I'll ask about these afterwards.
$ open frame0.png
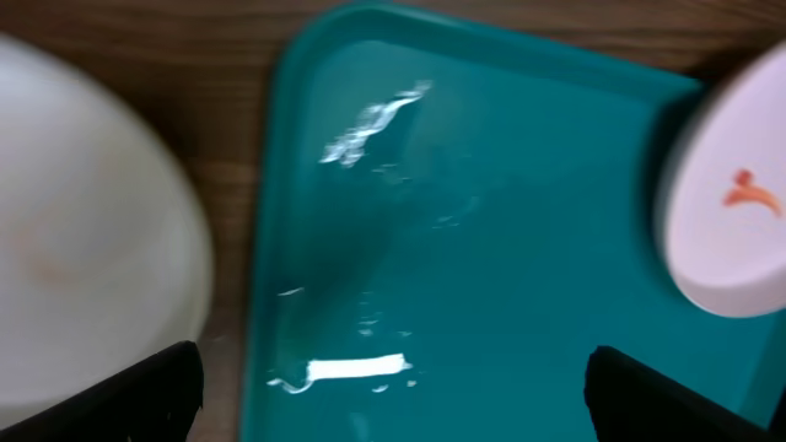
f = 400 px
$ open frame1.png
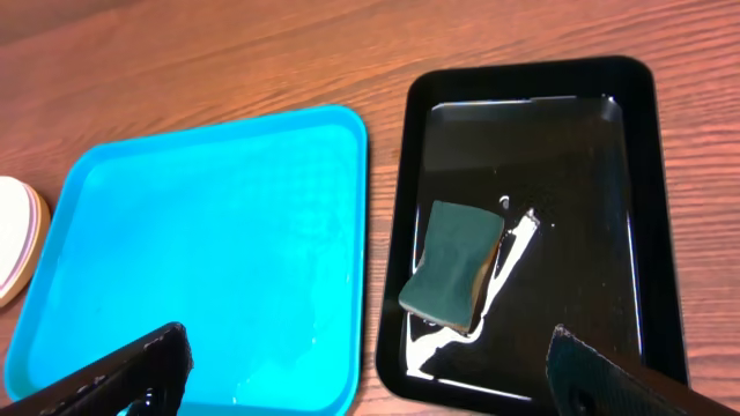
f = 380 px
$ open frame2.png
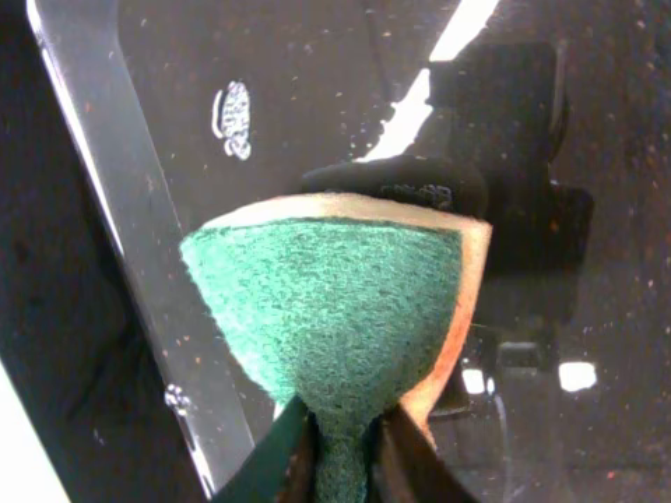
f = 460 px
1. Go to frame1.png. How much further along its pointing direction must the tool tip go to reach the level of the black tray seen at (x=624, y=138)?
229 millimeters
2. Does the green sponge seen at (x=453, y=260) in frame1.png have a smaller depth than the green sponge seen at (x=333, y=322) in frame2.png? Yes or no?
no
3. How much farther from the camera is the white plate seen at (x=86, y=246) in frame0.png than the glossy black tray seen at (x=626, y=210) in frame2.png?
85 millimeters
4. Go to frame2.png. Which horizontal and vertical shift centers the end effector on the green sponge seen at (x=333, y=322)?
left 1 millimeter; up 27 millimeters
